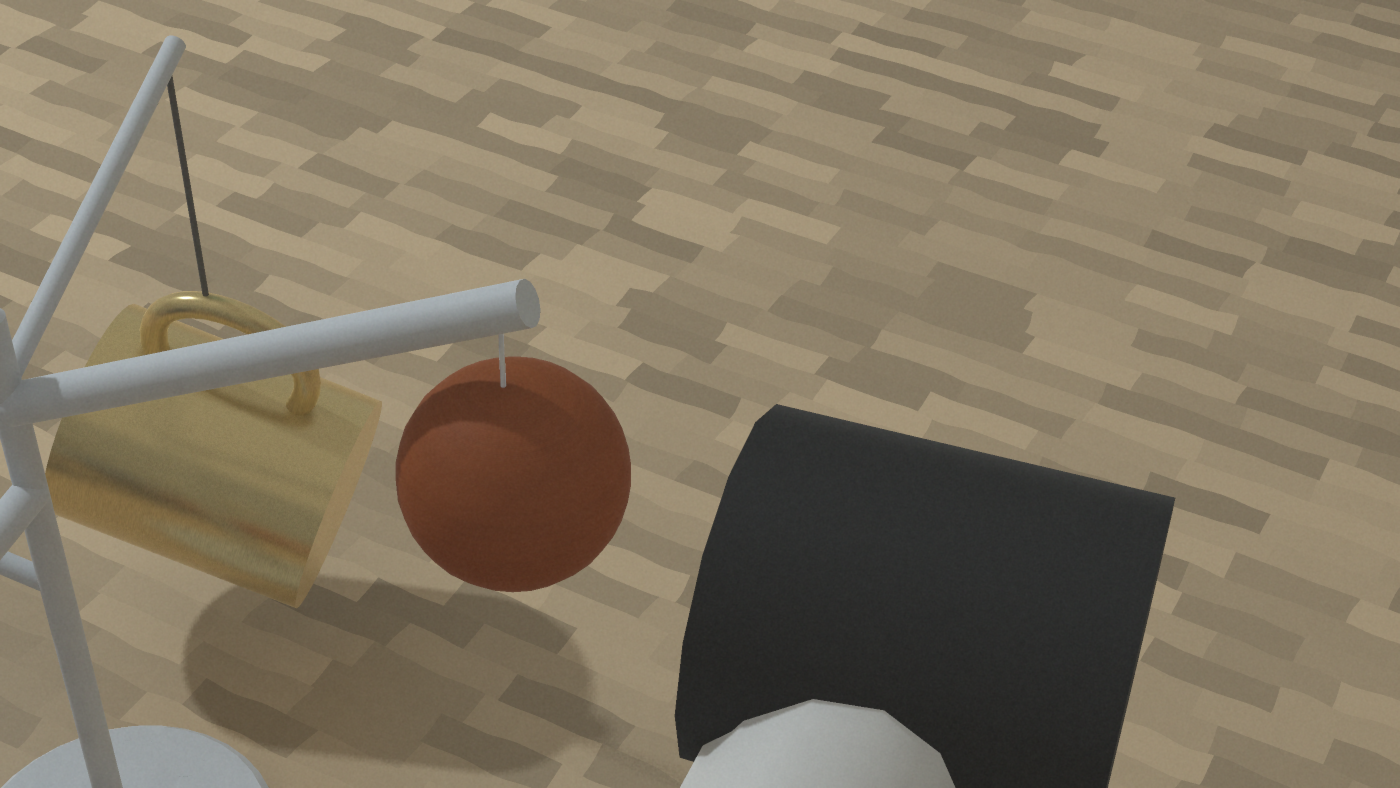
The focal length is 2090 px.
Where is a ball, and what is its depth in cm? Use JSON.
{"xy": [513, 474], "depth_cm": 55.9}
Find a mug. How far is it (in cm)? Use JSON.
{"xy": [216, 458], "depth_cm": 76.0}
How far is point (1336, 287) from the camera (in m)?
1.045
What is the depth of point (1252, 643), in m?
0.858
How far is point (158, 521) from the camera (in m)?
0.769
